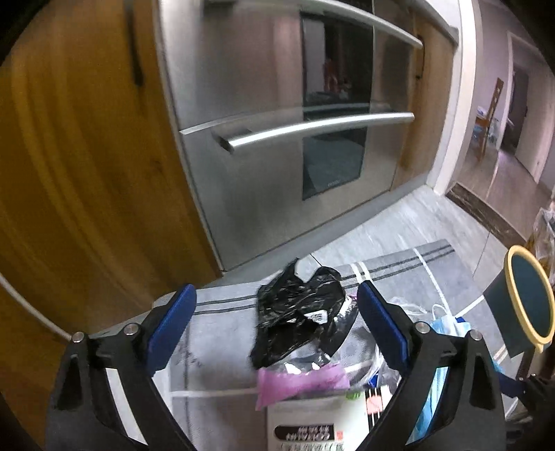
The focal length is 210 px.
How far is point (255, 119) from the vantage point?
0.930ft

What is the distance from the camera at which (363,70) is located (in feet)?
1.012

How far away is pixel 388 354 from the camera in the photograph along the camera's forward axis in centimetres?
6.8

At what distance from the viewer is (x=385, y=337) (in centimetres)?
7.4

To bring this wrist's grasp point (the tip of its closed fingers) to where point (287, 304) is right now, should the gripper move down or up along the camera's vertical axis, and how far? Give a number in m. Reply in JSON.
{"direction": "down", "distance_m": 0.036}

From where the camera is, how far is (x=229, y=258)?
0.438 m

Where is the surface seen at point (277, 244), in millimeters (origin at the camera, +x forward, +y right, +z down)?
(500, 7, 41)

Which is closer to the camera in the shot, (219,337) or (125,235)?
(219,337)

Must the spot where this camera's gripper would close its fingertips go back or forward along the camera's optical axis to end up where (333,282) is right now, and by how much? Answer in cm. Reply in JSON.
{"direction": "forward", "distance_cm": 6.8}

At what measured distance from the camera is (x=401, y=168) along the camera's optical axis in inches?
24.23

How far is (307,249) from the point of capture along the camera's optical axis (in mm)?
595

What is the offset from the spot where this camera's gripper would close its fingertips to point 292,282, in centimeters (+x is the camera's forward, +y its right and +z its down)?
(7.0, 1.7, 1.9)

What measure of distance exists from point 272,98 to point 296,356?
34.8cm

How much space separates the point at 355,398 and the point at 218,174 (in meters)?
0.330

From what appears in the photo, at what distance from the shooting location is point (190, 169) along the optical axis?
27.9 cm

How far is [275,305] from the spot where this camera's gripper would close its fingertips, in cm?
6.7

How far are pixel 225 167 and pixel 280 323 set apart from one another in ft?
0.762

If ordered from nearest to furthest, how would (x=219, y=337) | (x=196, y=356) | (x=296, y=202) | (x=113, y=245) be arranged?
(x=196, y=356) < (x=219, y=337) < (x=113, y=245) < (x=296, y=202)

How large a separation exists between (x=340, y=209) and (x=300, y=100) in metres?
0.330

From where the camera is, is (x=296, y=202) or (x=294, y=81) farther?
(x=296, y=202)

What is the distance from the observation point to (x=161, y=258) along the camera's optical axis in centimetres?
34.0

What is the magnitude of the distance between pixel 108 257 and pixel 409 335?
15.32 inches

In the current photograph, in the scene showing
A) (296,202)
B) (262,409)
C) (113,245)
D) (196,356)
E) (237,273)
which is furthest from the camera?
(237,273)

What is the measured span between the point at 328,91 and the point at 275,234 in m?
0.315

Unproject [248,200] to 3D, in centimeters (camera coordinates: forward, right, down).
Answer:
(37.1, -4.6, -4.7)

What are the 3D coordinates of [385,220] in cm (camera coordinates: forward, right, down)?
(70.4, 40.1, -2.6)

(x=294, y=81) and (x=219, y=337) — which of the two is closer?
(x=219, y=337)
